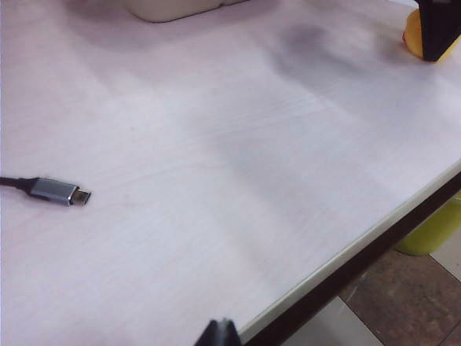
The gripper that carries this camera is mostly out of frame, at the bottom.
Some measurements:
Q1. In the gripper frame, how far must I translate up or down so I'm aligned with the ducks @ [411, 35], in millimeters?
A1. 48 mm up

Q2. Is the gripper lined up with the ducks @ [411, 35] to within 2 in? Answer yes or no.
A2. no

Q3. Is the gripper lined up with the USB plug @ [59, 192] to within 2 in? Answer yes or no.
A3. no

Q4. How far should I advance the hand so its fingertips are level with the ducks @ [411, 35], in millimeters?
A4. 246 mm

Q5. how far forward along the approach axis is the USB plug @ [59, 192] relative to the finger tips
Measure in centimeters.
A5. 9.5 cm

